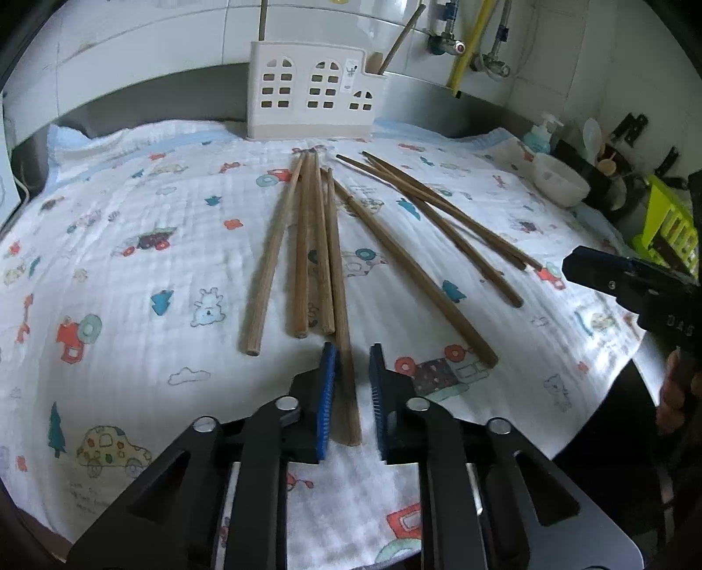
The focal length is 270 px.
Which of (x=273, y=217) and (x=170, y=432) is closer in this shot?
(x=170, y=432)

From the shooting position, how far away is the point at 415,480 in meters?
0.090

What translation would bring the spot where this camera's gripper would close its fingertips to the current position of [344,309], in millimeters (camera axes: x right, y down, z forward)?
(-5, -21, 15)

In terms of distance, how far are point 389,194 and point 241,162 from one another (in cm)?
16.7

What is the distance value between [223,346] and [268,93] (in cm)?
31.2

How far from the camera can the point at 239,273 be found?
0.502ft

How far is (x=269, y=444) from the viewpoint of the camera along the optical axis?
0.060 m

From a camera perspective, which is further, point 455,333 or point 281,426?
point 455,333

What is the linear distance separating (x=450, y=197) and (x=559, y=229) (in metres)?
0.183

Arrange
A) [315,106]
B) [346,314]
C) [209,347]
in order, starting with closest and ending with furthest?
[209,347], [346,314], [315,106]

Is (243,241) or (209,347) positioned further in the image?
(243,241)

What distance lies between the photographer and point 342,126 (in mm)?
342

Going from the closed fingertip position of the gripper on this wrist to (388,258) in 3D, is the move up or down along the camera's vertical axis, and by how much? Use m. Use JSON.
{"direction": "up", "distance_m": 0.052}

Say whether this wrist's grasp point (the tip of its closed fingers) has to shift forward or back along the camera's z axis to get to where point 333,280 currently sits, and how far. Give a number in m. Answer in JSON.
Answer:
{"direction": "forward", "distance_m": 0.027}

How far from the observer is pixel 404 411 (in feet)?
0.246

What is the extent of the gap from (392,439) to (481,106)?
670mm

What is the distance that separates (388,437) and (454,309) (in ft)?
0.340

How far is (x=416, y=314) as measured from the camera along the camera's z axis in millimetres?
154

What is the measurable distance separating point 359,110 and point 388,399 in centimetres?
38.1

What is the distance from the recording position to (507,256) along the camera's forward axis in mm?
214

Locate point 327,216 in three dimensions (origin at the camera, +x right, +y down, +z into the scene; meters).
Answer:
(-0.019, -0.051, 0.200)

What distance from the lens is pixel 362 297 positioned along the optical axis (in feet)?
0.511

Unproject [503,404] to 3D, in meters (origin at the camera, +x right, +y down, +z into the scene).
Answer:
(0.080, 0.064, 0.118)

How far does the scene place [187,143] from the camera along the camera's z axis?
11.43 inches

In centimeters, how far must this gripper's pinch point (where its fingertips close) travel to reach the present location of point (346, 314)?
2.3

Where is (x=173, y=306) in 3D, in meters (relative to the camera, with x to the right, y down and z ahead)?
(-0.102, 0.013, 0.128)

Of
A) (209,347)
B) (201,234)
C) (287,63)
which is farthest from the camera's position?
(287,63)
